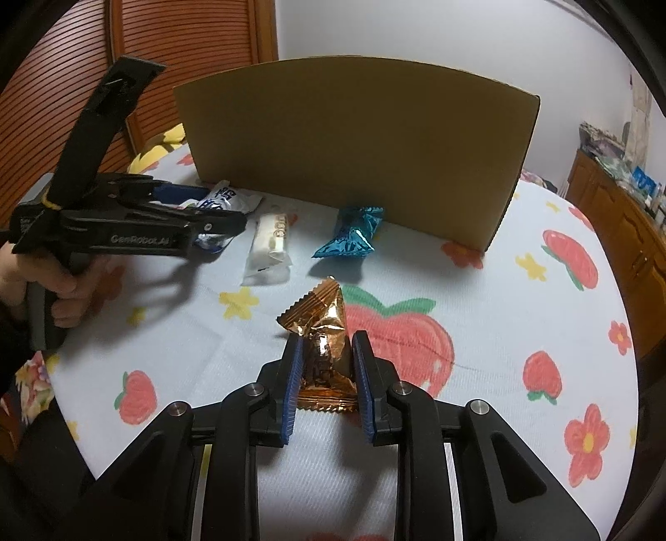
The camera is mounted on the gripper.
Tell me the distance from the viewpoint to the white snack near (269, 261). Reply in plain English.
Close to 0.161 m.
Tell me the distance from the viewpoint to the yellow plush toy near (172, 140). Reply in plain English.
Close to 0.538 m.
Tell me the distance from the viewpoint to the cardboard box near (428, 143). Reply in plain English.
Close to 0.131 m.
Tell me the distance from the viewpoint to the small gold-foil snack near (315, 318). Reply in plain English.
Close to 0.121 m.
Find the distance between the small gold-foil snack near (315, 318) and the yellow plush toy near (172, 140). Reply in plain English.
It comes to 0.709 m.
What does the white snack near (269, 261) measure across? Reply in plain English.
Around 0.025 m across.
